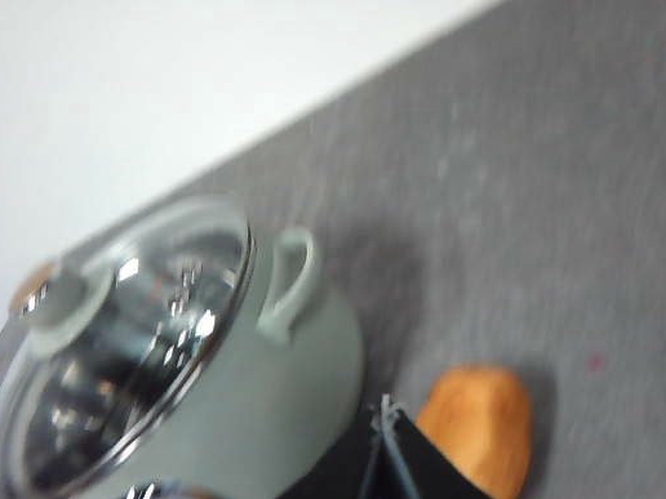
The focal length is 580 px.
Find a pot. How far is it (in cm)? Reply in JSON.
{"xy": [185, 374], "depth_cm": 30.2}
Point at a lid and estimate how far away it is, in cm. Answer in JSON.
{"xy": [81, 399], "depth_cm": 42.2}
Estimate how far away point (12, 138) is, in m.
0.85
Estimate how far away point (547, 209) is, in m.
0.42
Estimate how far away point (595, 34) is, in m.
0.51
